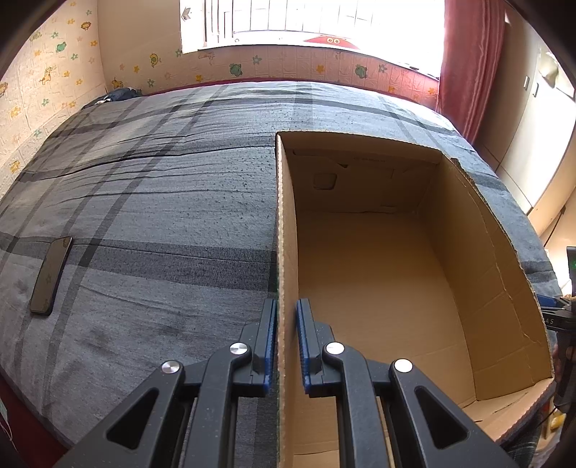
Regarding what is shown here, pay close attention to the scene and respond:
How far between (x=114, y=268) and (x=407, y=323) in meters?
0.357

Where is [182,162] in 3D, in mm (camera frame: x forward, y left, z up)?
(379, 199, 170)

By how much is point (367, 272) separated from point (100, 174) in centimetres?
57.6

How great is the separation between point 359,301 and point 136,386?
0.243 metres

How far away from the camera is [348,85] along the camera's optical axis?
3.117ft

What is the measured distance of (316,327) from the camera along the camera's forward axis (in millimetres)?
94

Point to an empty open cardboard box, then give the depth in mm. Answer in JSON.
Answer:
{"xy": [378, 274], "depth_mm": 234}

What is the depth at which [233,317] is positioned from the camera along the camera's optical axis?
0.204m

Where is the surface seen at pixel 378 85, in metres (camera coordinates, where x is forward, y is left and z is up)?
(0.928, -0.547, 0.945)

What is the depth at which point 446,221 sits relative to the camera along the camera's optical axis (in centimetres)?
22.3

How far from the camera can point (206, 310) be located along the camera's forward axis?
207 mm

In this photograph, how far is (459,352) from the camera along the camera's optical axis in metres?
0.169

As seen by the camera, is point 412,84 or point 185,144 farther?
point 412,84

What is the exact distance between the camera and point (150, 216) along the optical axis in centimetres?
28.8

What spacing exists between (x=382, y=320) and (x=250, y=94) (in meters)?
0.742

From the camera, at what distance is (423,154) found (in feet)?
0.711

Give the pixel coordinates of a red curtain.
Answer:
[468,65]

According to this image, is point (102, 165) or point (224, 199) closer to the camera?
point (224, 199)

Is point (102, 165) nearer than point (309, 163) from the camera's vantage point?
No

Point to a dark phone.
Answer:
(50,275)
